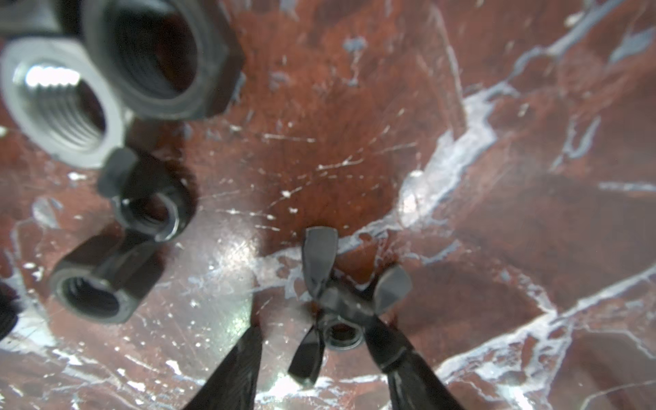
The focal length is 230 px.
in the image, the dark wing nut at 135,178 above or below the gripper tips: Above.
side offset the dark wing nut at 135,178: Left: 4cm.
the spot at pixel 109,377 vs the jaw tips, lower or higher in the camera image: Lower.
